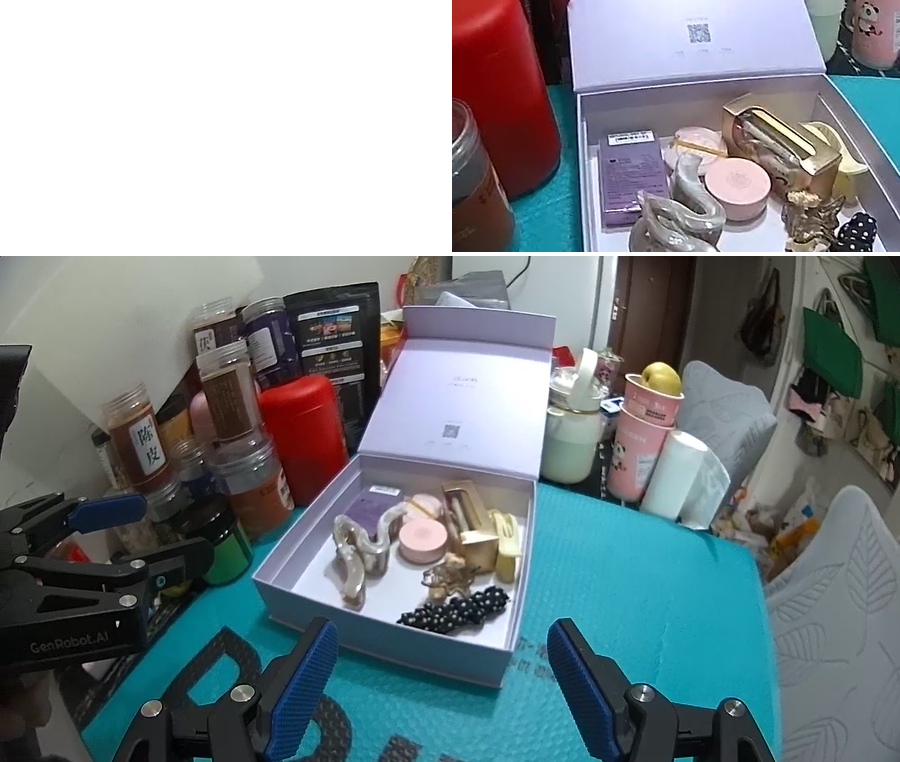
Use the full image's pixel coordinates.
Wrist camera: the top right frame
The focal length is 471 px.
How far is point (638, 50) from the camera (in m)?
0.391
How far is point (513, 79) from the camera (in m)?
0.325
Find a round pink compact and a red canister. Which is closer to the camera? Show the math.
Round pink compact: at (736, 189), depth ≈ 34.1 cm
Red canister: at (483, 85), depth ≈ 30.9 cm
Compare the depths: 30.9 < 34.1
Answer: red canister
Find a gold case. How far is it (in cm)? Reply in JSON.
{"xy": [783, 135], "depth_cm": 34.8}
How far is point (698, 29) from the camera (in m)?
0.396
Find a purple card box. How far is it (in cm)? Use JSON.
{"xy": [625, 173], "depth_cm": 36.8}
